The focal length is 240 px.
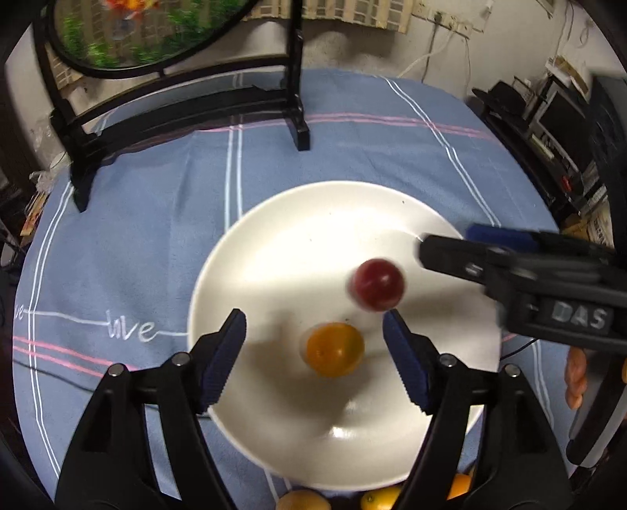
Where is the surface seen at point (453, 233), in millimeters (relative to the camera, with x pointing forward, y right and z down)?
(204, 135, -15)

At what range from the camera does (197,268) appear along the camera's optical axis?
0.197 m

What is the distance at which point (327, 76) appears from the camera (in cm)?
38.7

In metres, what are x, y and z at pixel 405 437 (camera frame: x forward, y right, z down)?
(0.136, 0.072, 0.148)

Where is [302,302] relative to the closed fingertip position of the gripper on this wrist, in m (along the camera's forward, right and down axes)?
(0.058, -0.008, 0.008)

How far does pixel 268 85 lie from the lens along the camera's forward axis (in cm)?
36.7

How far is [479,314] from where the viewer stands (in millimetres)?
177

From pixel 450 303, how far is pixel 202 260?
0.755ft

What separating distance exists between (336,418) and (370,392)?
34 mm

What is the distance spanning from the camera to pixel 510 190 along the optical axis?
28.1 cm

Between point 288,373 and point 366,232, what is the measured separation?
0.457 ft

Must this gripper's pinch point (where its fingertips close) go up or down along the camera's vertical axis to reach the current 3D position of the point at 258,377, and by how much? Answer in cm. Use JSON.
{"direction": "down", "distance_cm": 5.9}

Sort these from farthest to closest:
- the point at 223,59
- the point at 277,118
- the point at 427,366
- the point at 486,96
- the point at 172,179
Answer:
1. the point at 486,96
2. the point at 223,59
3. the point at 277,118
4. the point at 172,179
5. the point at 427,366

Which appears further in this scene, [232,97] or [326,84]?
[326,84]

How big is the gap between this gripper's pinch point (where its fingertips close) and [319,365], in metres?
0.046

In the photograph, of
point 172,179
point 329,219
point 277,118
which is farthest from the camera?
point 277,118

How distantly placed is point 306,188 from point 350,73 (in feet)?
1.239

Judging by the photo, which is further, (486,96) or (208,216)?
(486,96)

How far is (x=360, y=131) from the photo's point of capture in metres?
0.308

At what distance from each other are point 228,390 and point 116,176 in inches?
12.51

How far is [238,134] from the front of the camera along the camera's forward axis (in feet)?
0.979

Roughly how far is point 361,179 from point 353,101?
0.594 ft

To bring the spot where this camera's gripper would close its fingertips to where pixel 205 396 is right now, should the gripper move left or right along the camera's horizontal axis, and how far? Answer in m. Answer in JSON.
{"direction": "left", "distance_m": 0.035}

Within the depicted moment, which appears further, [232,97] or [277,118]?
[277,118]

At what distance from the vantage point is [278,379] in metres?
0.158

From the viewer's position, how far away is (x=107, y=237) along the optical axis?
200 mm

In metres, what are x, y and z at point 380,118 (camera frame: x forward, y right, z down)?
(0.324, 0.104, -0.201)
